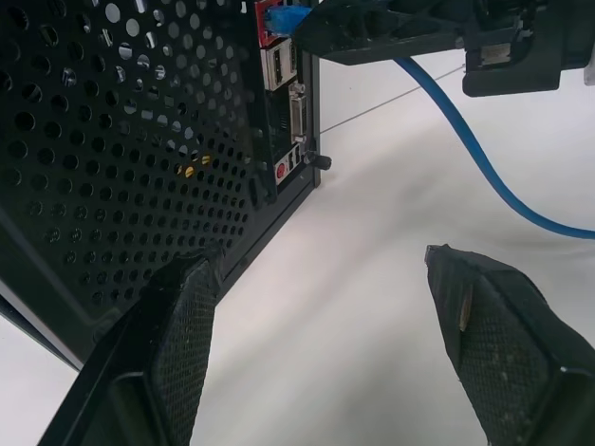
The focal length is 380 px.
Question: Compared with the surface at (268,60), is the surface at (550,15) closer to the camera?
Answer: Yes

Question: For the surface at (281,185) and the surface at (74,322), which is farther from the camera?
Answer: The surface at (281,185) is more distant.

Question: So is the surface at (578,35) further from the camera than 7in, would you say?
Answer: No

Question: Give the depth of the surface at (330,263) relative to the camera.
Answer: 8.9in or so.

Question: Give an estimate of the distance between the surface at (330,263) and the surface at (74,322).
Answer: They're about 5.4in apart.

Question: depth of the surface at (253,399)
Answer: Somewhere near 6.6in.

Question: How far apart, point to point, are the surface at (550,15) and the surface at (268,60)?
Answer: approx 4.6in

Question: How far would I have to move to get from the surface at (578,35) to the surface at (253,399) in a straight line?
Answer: roughly 7.1in

